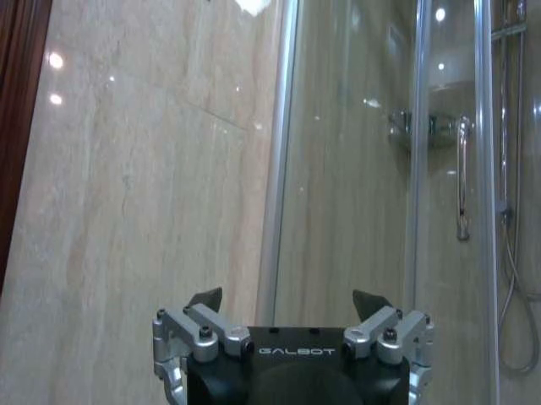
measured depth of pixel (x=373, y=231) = 114 centimeters
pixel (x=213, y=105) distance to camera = 66 centimeters
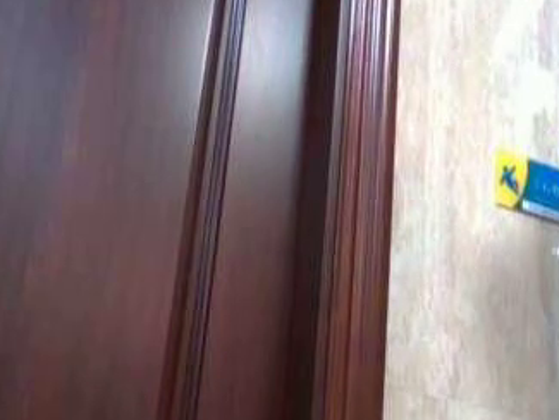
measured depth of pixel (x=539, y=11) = 90 centimeters
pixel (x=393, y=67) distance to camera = 77 centimeters
